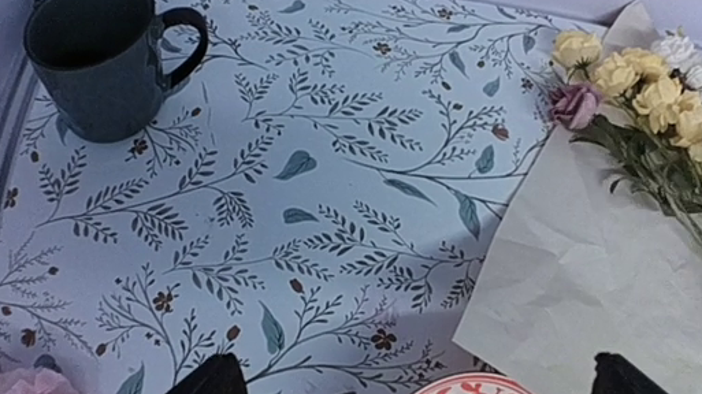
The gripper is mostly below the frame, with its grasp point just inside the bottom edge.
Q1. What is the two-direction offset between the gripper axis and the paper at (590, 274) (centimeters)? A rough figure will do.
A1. Right by 14 cm / down by 15 cm.

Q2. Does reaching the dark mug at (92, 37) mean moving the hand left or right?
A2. Left.

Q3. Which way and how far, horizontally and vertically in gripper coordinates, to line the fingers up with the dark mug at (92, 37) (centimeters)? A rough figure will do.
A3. Left by 23 cm / up by 4 cm.

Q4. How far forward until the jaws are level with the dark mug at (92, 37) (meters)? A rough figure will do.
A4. 0.22 m.

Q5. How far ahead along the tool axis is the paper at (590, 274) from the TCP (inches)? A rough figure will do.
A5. 8 in.

